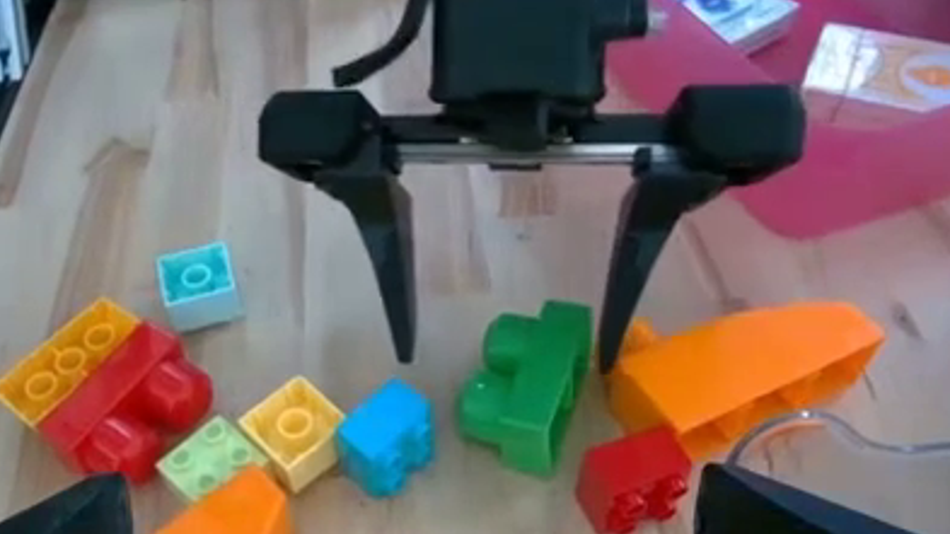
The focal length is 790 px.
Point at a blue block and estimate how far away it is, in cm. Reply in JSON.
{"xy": [387, 428], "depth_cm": 28.7}
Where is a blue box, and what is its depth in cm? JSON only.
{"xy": [199, 288], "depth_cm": 35.2}
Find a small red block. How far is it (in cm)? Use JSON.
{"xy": [634, 477], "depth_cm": 26.8}
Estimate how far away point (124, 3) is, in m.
0.564
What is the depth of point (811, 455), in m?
0.300
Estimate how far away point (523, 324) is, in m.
0.317
